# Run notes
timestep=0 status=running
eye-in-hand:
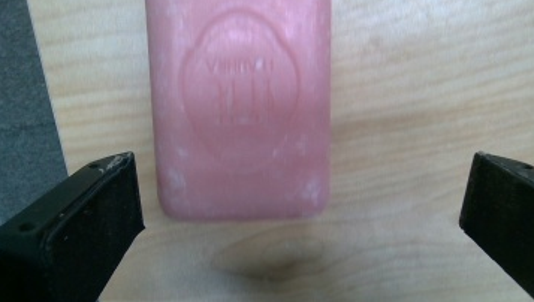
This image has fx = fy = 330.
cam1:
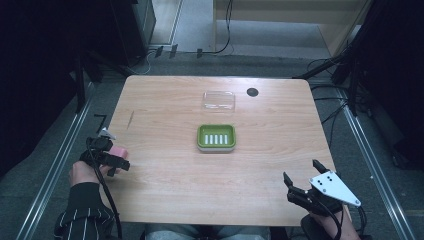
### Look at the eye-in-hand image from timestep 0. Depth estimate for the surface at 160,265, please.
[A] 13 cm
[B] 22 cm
[A]

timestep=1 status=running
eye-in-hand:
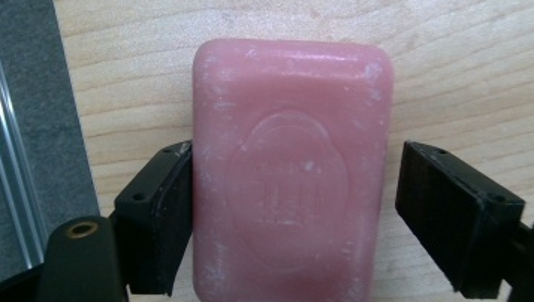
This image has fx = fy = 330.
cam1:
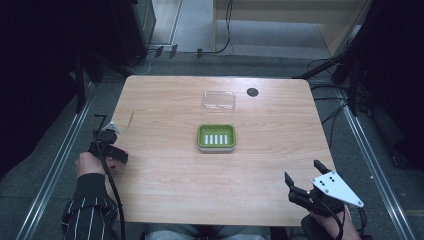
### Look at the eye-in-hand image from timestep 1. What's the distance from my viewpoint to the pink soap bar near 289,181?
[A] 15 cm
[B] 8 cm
[B]

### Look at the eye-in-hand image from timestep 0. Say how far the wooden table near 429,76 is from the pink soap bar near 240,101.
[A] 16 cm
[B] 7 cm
[B]

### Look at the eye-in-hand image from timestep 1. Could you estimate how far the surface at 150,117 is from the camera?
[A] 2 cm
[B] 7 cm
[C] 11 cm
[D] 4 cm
[C]

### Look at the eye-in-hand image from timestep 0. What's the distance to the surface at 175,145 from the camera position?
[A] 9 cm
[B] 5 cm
[A]

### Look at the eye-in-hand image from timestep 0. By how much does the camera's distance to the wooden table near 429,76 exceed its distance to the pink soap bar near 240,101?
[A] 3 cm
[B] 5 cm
[A]

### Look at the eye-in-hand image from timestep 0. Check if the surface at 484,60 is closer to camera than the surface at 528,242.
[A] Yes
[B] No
[B]

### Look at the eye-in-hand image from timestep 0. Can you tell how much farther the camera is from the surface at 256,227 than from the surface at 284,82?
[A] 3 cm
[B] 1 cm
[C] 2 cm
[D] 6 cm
[A]

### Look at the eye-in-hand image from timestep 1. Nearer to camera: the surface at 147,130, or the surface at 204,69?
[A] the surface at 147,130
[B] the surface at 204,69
[B]

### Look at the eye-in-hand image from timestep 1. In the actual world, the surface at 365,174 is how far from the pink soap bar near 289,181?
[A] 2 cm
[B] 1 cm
[A]

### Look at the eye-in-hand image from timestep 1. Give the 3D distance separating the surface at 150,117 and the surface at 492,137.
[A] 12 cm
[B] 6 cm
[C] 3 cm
[A]

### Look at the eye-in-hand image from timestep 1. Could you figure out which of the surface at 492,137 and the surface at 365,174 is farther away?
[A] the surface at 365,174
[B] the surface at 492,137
[B]

